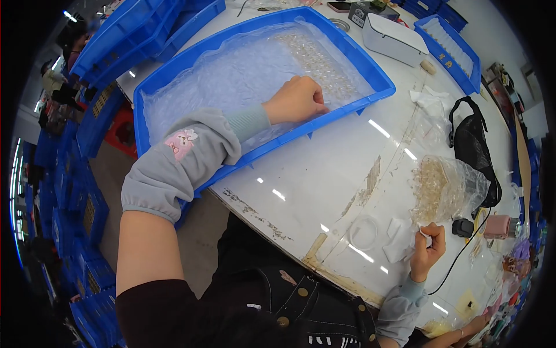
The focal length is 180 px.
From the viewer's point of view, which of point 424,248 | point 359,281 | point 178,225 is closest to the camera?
point 424,248

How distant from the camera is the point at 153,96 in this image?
0.36 m

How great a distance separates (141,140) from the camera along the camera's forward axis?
0.30 metres

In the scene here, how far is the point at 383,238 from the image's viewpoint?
1.040ft

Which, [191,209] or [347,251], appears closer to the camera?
[347,251]

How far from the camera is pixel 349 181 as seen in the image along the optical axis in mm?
335

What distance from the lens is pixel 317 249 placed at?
1.060ft

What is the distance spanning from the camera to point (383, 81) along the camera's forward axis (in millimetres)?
289

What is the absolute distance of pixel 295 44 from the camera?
0.37 m

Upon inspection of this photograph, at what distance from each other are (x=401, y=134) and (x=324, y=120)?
8.71 inches

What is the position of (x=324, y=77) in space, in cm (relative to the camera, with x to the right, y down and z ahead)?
(9.6, -23.4, 35.3)

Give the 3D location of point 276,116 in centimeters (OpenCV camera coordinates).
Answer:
(-0.9, -9.2, 24.9)

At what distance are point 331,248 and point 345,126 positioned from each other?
0.830ft

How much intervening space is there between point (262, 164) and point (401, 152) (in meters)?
0.31

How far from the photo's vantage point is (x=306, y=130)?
0.28 metres

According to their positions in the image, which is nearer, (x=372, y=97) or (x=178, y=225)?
(x=372, y=97)

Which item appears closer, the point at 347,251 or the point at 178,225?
the point at 347,251

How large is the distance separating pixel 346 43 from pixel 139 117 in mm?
531

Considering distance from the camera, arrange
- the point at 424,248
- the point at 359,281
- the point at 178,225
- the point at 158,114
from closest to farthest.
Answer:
the point at 424,248
the point at 359,281
the point at 158,114
the point at 178,225

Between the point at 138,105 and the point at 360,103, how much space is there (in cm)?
51.4

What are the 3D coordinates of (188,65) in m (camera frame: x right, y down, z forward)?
(-0.256, -0.311, 0.361)

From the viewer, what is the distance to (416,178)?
324 millimetres

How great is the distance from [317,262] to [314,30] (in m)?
0.56
